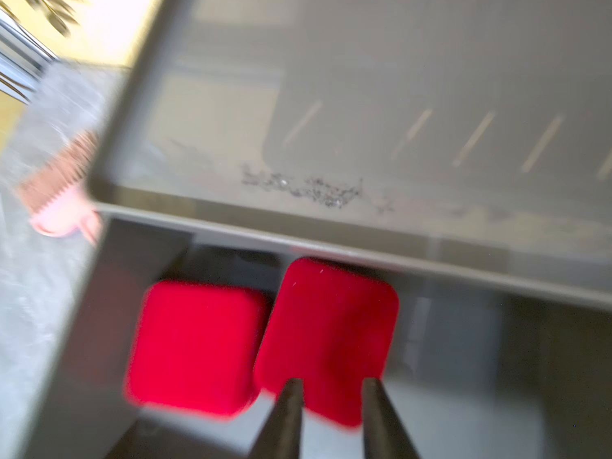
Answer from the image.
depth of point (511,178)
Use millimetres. 81 millimetres
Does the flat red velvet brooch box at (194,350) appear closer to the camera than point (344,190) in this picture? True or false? false
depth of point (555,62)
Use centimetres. 8.9 centimetres
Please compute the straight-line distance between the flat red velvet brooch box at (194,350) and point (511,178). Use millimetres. 139 millimetres
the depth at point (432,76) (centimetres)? 9.8 centimetres
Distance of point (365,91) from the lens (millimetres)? 102 millimetres
